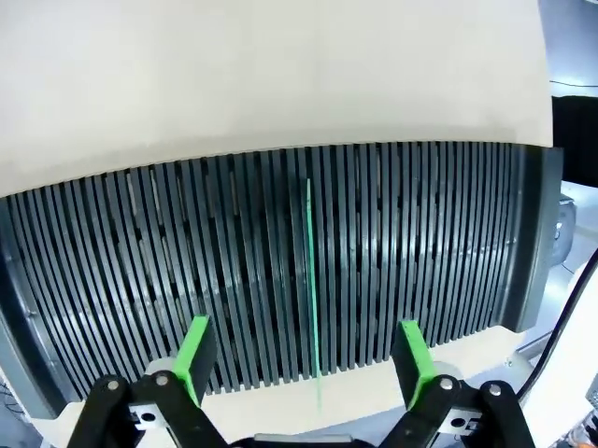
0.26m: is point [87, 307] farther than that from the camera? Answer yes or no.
No.
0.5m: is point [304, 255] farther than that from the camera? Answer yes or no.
No.
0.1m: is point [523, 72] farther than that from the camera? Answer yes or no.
Yes.
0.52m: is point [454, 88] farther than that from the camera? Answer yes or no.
No.
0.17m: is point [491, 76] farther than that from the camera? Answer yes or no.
Yes.
